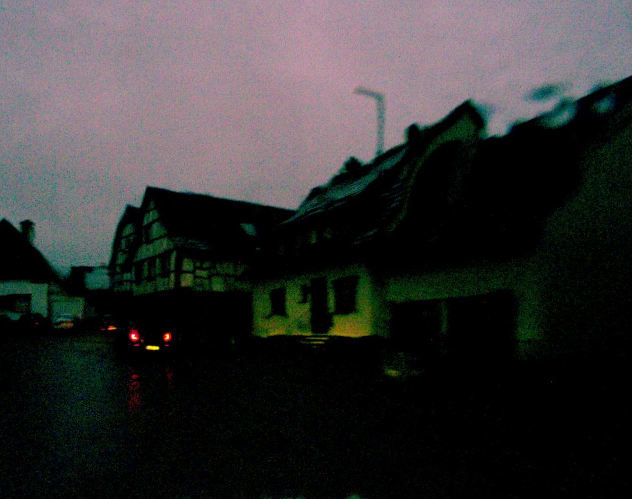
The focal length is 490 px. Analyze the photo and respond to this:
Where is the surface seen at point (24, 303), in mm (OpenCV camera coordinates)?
(-25726, 4595, 40663)

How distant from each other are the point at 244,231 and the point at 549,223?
786 inches

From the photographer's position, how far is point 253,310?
26.0 metres

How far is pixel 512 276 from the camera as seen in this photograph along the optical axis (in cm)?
1255

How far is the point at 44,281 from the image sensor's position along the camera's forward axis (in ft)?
136

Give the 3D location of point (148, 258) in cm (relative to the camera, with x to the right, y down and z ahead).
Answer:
(-1016, 51, 2876)

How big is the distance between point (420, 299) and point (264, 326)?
11.2m

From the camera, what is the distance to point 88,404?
8.54 metres

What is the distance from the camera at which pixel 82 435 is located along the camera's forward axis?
630 cm

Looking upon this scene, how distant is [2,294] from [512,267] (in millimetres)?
42383

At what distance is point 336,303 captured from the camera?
19297 mm

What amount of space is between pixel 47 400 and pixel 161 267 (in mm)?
17942

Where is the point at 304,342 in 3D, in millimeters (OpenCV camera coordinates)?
(-548, 3836, 20001)

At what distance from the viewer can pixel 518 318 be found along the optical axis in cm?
1225

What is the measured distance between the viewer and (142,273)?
30.1 metres

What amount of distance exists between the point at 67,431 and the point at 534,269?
10.5 m

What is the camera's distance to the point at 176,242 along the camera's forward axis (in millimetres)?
25706
